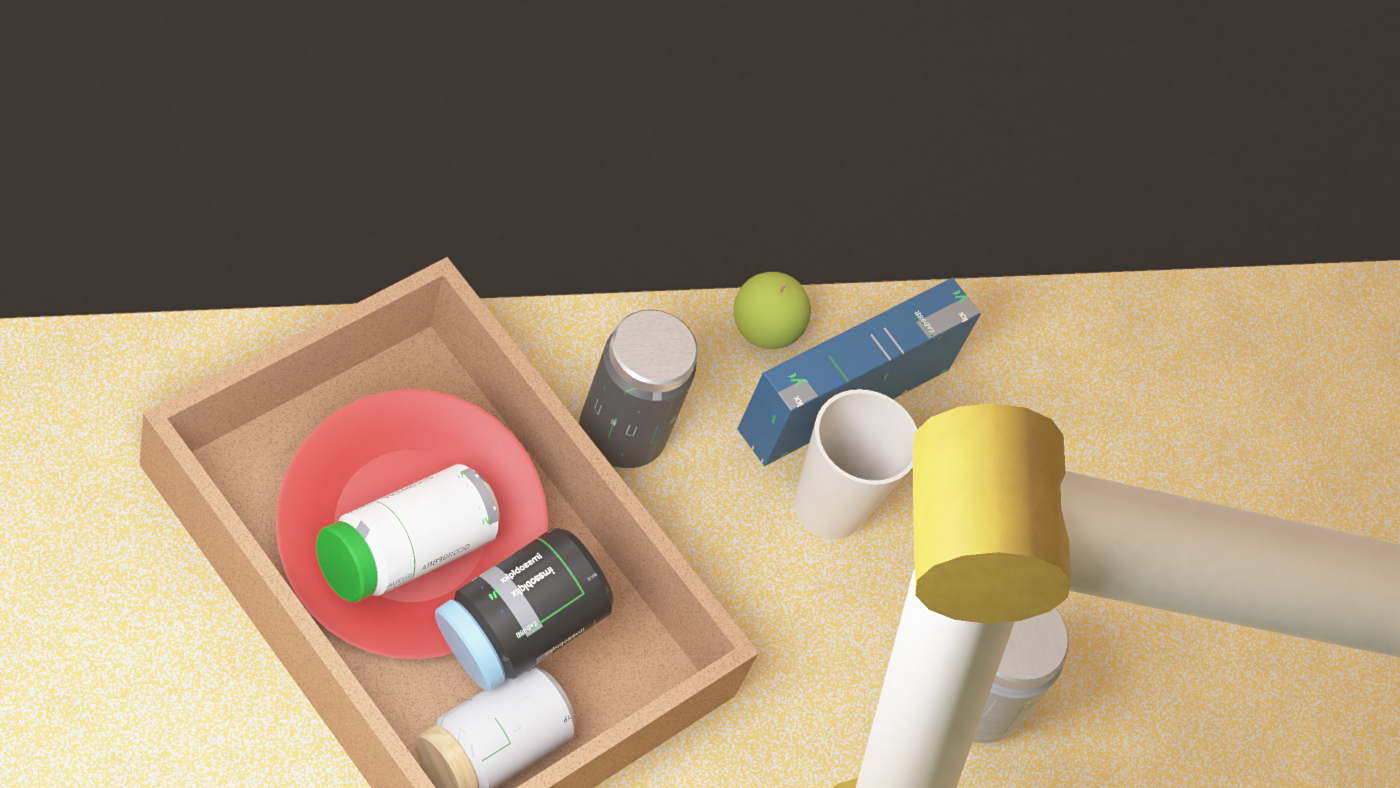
* **the jar at 639,387 camera range:** 6.3 feet.
* **the box at 858,363 camera distance:** 6.5 feet.
* **range the jar at 639,387 to the box at 858,363:** 0.6 feet.
* **pixel 267,595 z-depth:** 6.0 feet.
* **pixel 557,579 camera distance:** 5.9 feet.
